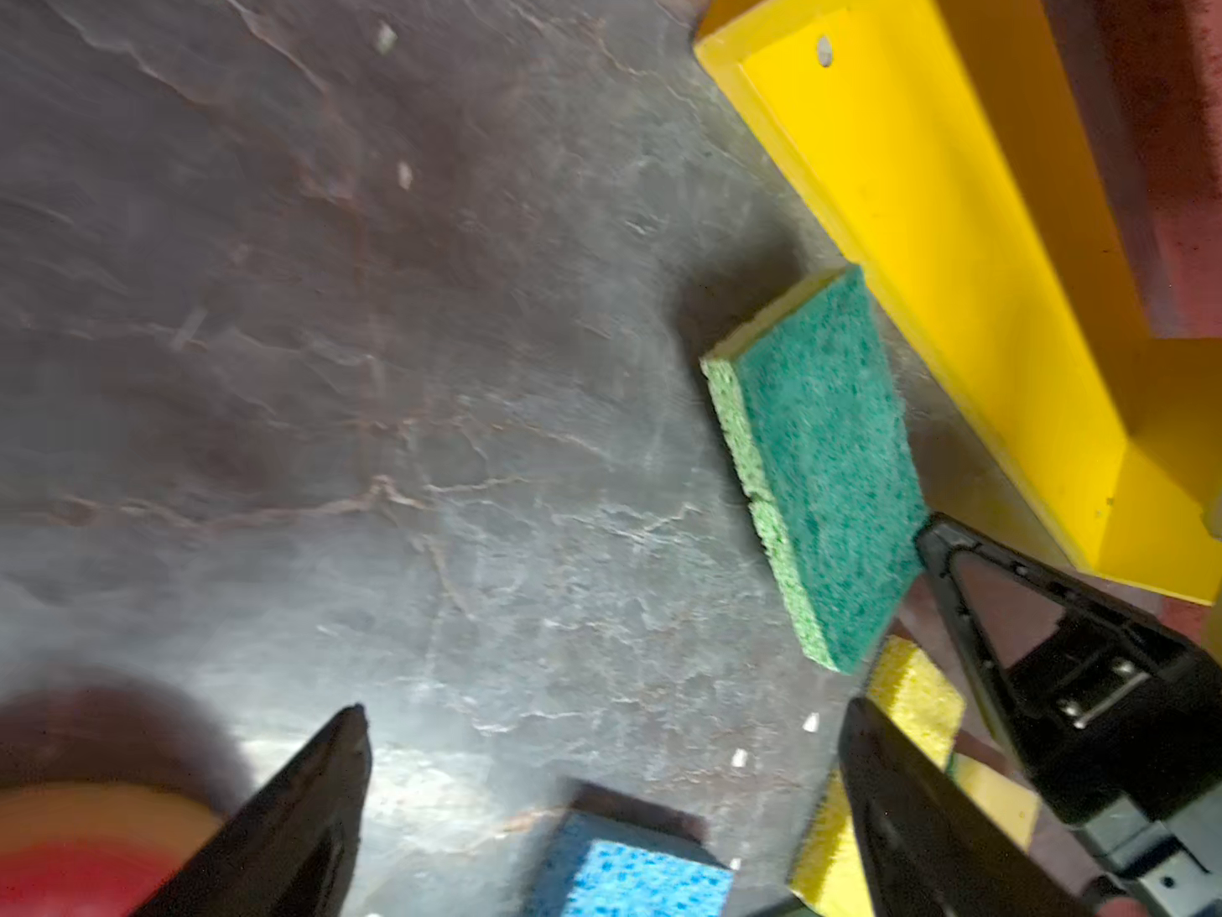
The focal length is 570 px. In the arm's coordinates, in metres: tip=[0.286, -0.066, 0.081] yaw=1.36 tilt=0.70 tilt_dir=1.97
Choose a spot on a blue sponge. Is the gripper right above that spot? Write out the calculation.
Blue sponge: pixel (619, 869)
Going straight down, the gripper lands at: (443, 591)
Offset right in the image ≈ 0.049 m
Offset up in the image ≈ -0.092 m
Image right, in the arm's axes = (cos(yaw), sin(yaw)) = (cos(1.36), sin(1.36)) = (0.209, 0.978)
Image up, in the arm's axes = (-sin(yaw), cos(yaw)) = (-0.978, 0.209)
Move = offset right × image right + offset up × image up = 0.049 × (0.209, 0.978) + (-0.092) × (-0.978, 0.209) = (0.100, 0.029) m
New position = tip + move = (0.286, -0.066) + (0.100, 0.029) = (0.386, -0.037) m
Length of the move = √(0.100² + 0.029²) = 0.104 m
Lined up (within 0.02 m)? 0.104 ≥ 0.02, so no
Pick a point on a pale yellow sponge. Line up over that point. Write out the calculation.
Pale yellow sponge: pixel (909, 688)
Going straight down, the gripper lands at: (443, 591)
Offset right in the image ≈ 0.224 m
Offset up in the image ≈ -0.091 m
Image right, in the arm's axes = (cos(yaw), sin(yaw)) = (cos(1.36), sin(1.36)) = (0.209, 0.978)
Image up, in the arm's axes = (-sin(yaw), cos(yaw)) = (-0.978, 0.209)
Move = offset right × image right + offset up × image up = 0.224 × (0.209, 0.978) + (-0.091) × (-0.978, 0.209) = (0.136, 0.200) m
New position = tip + move = (0.286, -0.066) + (0.136, 0.200) = (0.422, 0.134) m
Length of the move = √(0.136² + 0.200²) = 0.242 m
Lined up to begin with (within 0.02 m)? 0.242 ≥ 0.02, so no
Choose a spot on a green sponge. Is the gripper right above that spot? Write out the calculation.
Green sponge: pixel (798, 373)
Going straight down, the gripper lands at: (443, 591)
Offset right in the image ≈ 0.102 m
Offset up in the image ≈ 0.055 m
Image right, in the arm's axes = (cos(yaw), sin(yaw)) = (cos(1.36), sin(1.36)) = (0.209, 0.978)
Image up, in the arm's axes = (-sin(yaw), cos(yaw)) = (-0.978, 0.209)
Move = offset right × image right + offset up × image up = 0.102 × (0.209, 0.978) + 0.055 × (-0.978, 0.209) = (-0.032, 0.111) m
New position = tip + move = (0.286, -0.066) + (-0.032, 0.111) = (0.254, 0.045) m
Length of the move = √((-0.032)² + 0.111²) = 0.116 m
Lined up (within 0.02 m)? 0.116 ≥ 0.02, so no
